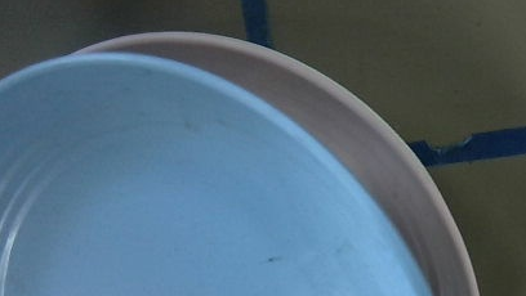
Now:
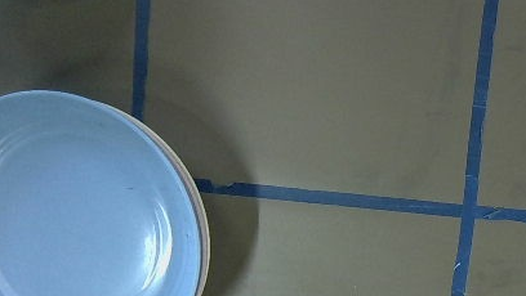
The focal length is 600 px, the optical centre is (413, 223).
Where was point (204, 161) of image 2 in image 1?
[407, 107]
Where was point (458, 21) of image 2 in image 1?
out of view
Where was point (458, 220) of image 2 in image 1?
out of view
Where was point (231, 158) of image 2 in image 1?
[459, 88]
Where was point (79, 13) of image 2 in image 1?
out of view
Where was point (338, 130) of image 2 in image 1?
out of view
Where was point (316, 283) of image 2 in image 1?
out of view
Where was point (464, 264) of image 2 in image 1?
out of view
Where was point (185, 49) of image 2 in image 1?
out of view
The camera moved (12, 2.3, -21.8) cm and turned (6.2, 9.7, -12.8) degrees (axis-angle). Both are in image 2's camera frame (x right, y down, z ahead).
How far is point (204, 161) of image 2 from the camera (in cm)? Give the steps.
Match in image 1: (407, 107)
Lens distortion: small
Corrected for the turn = (407, 107) rotated by (-6.2, -9.7, 12.8) degrees = (325, 162)
Shift in x = 325 - 204 = 121 px
Pixels from centre = 325 - 413 = -88 px
Depth = (focal length × move right - pixels from centre × move ahead) / shift = (600 × 12 - (-88) × (-21.8)) / 121 = (7200 - 1918.4) / 121 = 5281.6 / 121 = 43.6 cm
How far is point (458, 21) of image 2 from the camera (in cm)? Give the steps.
Match in image 1: out of view, so can't triangulate
Depth by eye ≈ 42.1 cm
